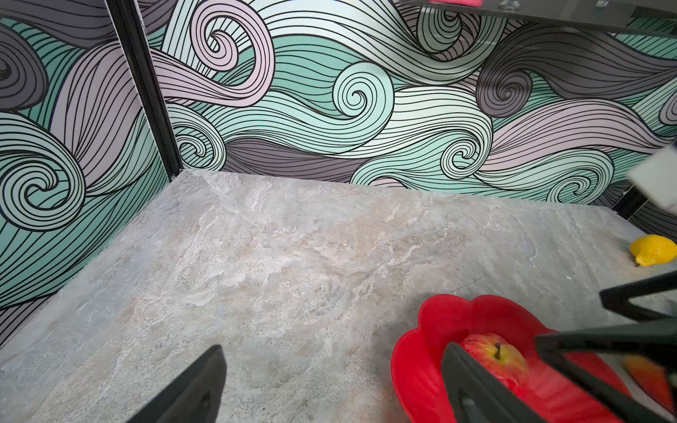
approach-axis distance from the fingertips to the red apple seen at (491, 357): 9.0 cm
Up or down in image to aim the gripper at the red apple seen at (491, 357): down
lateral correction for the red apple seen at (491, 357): right
